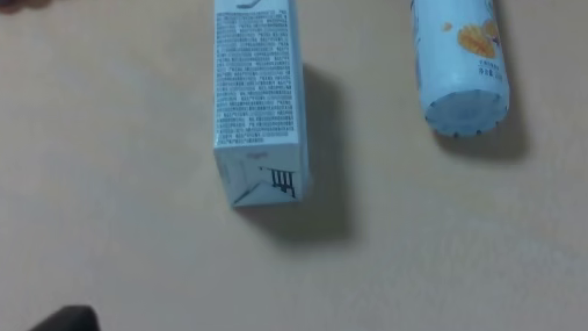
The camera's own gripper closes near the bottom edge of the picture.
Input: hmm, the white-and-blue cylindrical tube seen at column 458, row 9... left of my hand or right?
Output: The white-and-blue cylindrical tube seen at column 458, row 9? right.
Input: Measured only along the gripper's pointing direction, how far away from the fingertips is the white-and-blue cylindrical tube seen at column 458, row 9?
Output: Approx. 12.0 inches.
